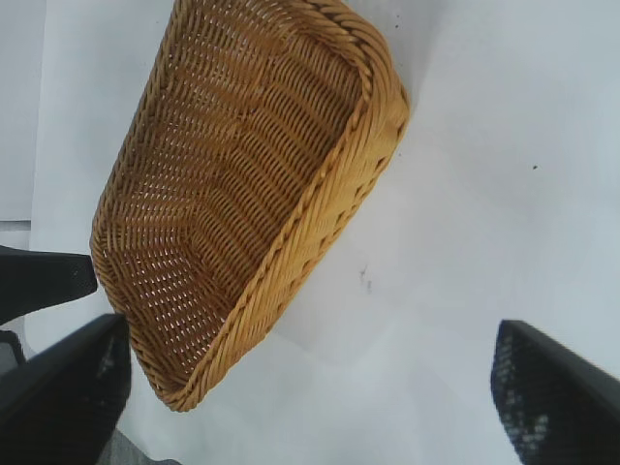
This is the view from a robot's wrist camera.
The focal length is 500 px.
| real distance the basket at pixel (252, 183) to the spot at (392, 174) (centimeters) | 12.7 |
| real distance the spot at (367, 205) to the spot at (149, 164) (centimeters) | 18.0 |
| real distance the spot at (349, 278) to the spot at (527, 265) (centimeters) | 11.9 |
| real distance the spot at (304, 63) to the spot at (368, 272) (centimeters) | 16.7 |
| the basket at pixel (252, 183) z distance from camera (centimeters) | 40.8 |
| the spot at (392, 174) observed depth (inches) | 13.2 |
